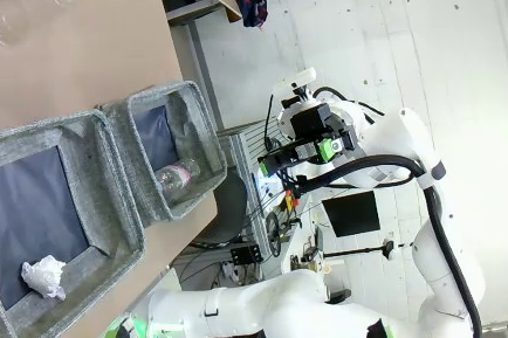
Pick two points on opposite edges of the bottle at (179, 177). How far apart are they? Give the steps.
True size: about 5.6 cm
Edge pixels: (172, 164), (186, 190)
Apparent size = sqrt((186 - 172)^2 + (190 - 164)^2) = 30 px
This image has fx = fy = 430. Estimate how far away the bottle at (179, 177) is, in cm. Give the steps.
Distance = focal length * true size / apparent size = 430 * 5.6 / 30 = 80.3 cm
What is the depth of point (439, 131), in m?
3.066
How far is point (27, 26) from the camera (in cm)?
49.1
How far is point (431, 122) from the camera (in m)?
3.071
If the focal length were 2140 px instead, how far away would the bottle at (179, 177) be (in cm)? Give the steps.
Distance = focal length * true size / apparent size = 2140 * 5.6 / 30 = 399.5 cm
